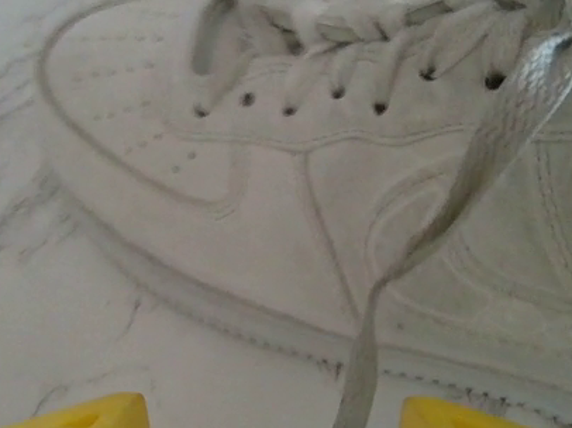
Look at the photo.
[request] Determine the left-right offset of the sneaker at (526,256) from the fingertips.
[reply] Estimate: 0.047 m right.
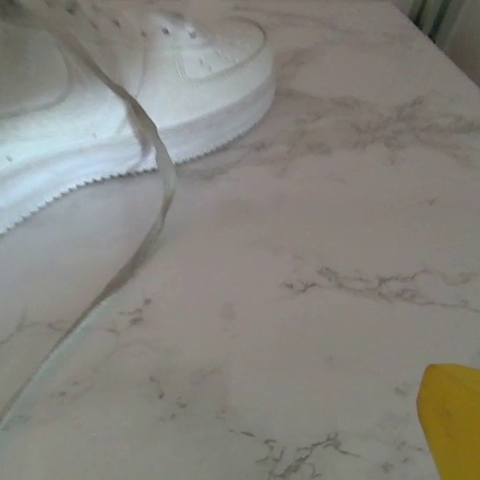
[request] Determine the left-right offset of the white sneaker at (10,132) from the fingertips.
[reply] Estimate: 0.081 m left.
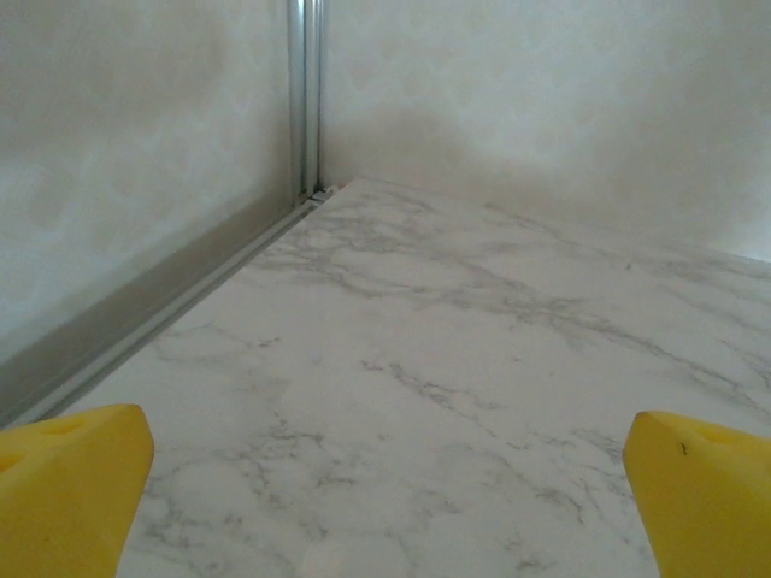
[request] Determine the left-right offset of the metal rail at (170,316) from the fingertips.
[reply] Estimate: 0.172 m left.
